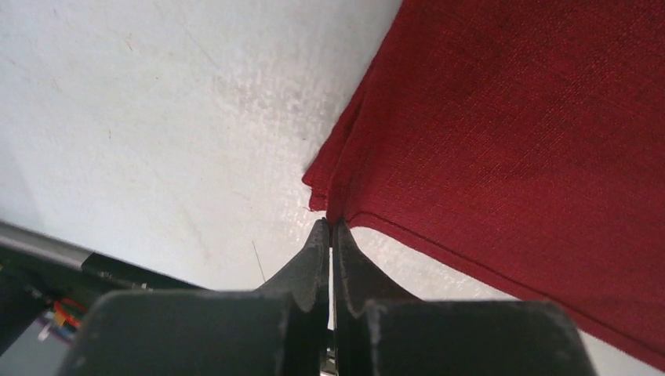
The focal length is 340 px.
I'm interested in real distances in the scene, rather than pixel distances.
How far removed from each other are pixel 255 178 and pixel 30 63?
118 millimetres

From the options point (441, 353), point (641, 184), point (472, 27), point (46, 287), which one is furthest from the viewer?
point (46, 287)

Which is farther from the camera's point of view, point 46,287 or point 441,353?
point 46,287

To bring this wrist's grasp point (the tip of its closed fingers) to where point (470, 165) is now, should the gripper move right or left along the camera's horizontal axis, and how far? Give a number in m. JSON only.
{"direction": "right", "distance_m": 0.060}

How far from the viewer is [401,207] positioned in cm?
16.8

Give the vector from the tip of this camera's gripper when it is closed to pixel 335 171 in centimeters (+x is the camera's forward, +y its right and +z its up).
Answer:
(1.0, 0.2, 2.5)

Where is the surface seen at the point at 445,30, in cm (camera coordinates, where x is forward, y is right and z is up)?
(11.6, 3.8, 5.4)

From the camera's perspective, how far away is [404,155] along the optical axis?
0.149 metres

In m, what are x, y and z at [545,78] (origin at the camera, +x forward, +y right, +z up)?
(0.119, 0.075, 0.039)

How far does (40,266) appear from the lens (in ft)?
0.879

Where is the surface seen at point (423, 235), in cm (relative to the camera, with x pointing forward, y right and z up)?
(17.7, 4.6, -2.5)

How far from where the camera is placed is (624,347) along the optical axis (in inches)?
7.69

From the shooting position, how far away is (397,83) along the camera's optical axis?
0.425 ft

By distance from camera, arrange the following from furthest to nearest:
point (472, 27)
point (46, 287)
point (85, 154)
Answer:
point (46, 287)
point (85, 154)
point (472, 27)

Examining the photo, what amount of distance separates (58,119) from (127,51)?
0.227 feet

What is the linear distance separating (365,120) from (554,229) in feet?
0.343

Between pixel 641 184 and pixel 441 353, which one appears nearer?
pixel 441 353

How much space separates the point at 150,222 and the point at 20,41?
11.4 centimetres

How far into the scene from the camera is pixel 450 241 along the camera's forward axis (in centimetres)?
17.6

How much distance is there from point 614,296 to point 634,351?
0.167ft

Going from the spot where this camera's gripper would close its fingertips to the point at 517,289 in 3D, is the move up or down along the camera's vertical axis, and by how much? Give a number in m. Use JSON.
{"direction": "down", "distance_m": 0.039}

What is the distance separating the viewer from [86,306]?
0.297 metres

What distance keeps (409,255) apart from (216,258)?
5.15 inches

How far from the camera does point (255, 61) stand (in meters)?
0.139

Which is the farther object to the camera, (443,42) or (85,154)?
(85,154)

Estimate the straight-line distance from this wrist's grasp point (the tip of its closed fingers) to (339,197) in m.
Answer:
0.023

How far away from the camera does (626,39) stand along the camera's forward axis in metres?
0.108
